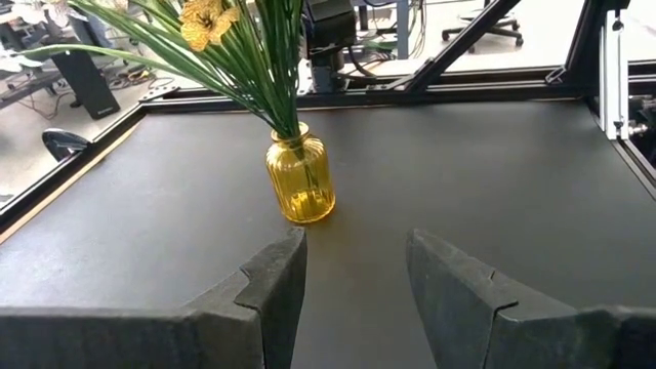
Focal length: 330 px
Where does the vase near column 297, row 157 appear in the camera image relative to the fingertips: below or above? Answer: above
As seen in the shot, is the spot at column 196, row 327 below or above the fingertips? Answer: below
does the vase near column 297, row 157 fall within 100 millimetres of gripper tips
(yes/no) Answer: no
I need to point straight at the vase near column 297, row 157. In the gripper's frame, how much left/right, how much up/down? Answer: left: 40 millimetres / down: 23 millimetres
